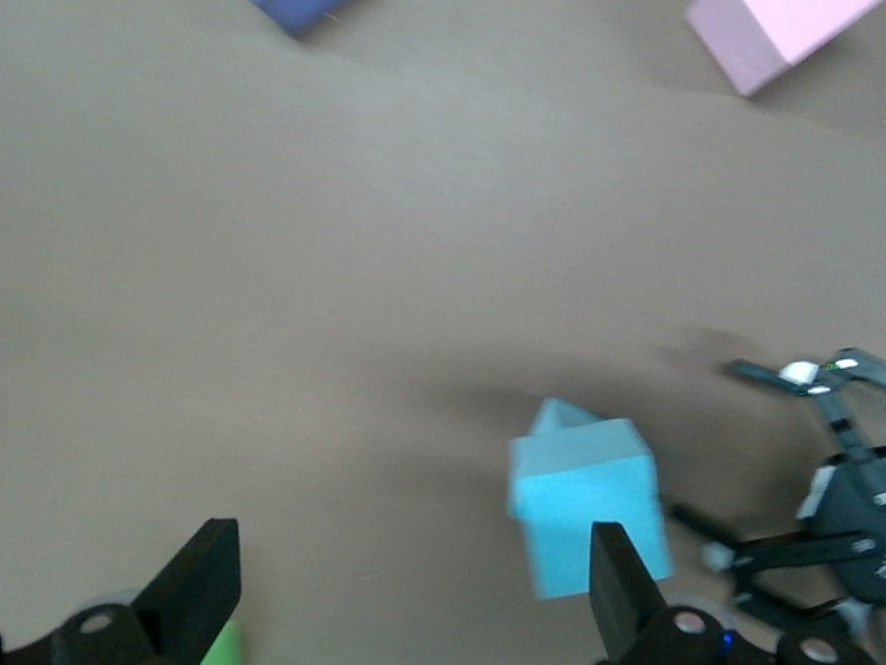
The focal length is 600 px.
The separation between the fingertips and the blue block at (581, 472) measures 12.6 cm.
